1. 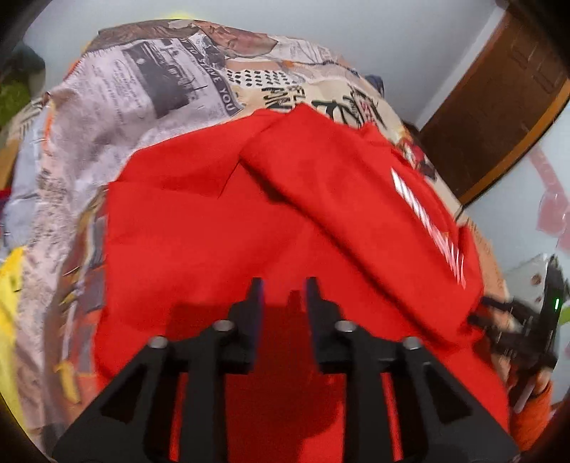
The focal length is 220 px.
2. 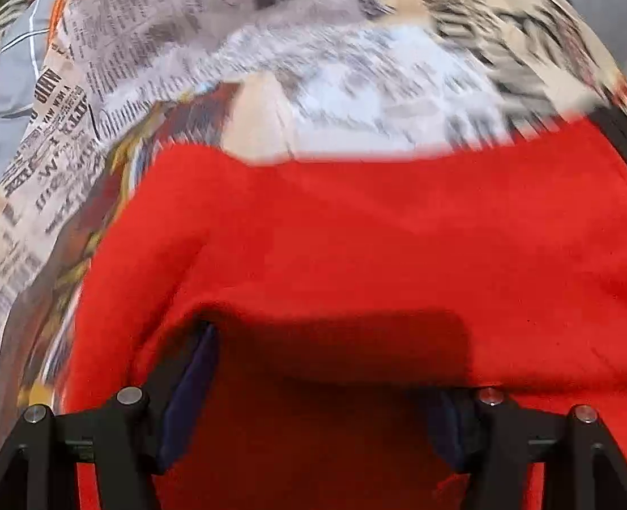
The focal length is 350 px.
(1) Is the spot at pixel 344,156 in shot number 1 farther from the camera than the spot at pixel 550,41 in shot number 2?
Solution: No.
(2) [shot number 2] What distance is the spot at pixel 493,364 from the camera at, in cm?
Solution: 8.3 cm.
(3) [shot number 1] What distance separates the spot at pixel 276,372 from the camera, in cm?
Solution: 12.5 cm.
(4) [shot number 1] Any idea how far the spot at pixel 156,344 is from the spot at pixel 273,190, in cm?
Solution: 15.4 cm.
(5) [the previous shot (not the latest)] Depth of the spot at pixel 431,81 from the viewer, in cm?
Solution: 120.6 cm.
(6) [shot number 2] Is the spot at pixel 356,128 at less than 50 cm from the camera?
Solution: Yes.
